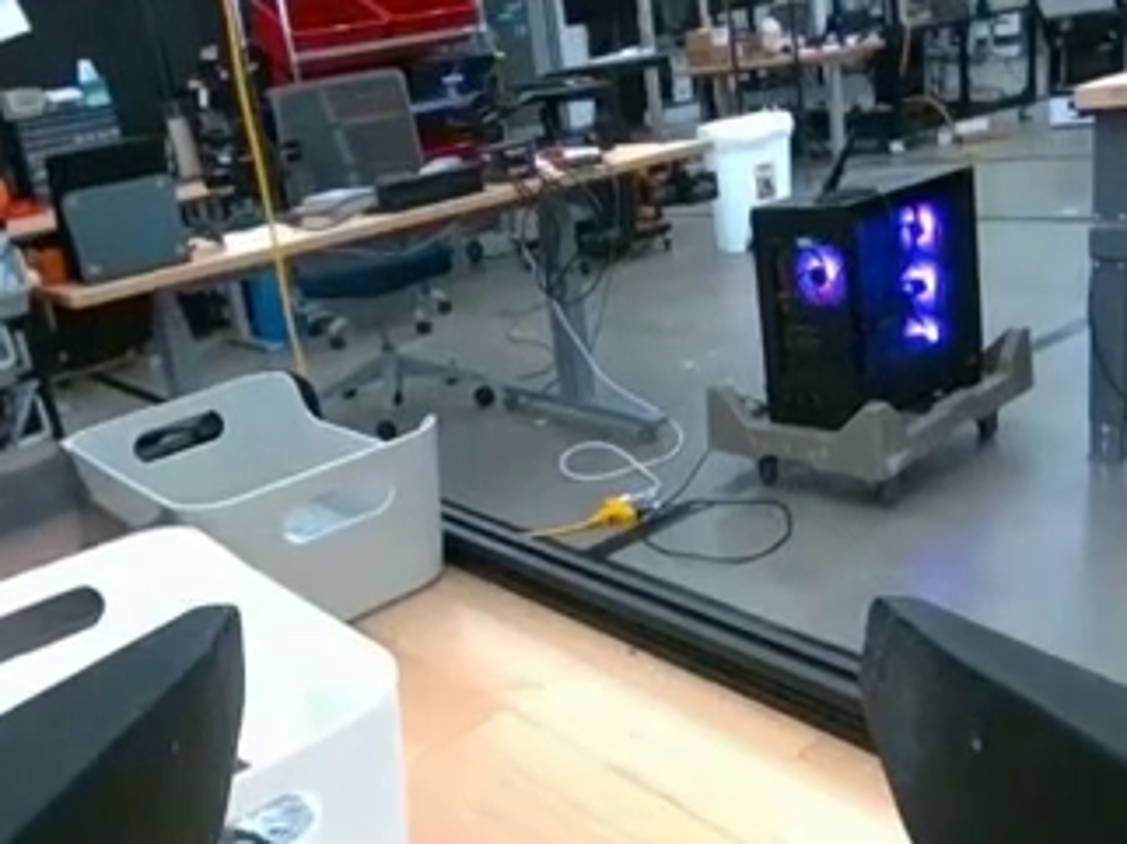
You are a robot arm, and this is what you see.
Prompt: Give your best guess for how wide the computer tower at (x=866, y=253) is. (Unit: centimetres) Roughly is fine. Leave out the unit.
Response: 54

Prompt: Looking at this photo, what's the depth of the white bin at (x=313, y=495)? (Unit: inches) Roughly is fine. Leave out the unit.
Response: 20

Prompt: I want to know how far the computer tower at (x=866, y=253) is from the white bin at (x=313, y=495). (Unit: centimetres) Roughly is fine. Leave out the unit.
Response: 223

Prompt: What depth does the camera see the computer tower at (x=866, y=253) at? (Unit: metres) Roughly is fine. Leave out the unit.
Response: 2.46

